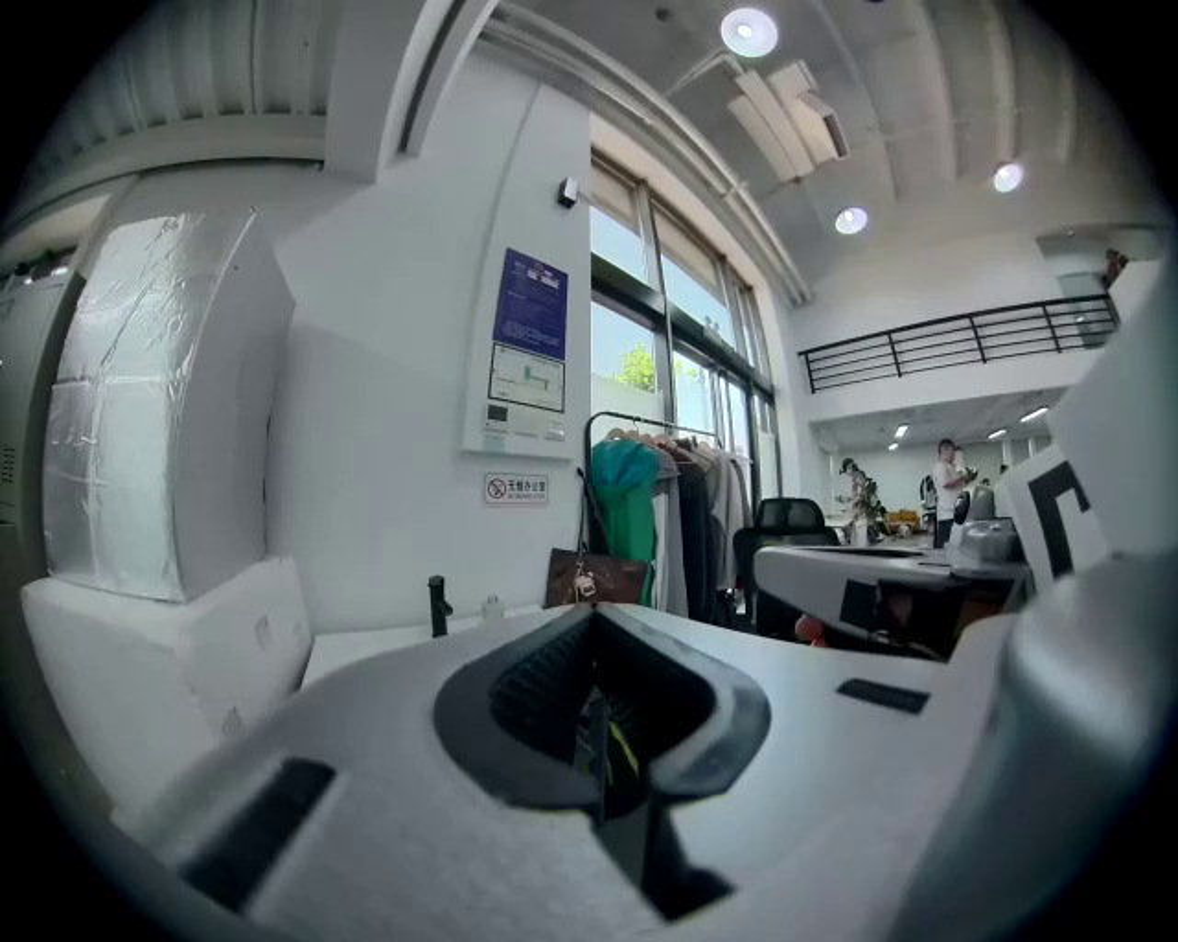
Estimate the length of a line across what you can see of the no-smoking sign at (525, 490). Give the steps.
Real size ≈ 22.8 cm
Endpoints: (485, 490), (547, 490)
Size in pixels = 547 − 485 = 62 px
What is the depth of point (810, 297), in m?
4.02
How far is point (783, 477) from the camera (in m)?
3.56
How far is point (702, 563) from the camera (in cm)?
112.6
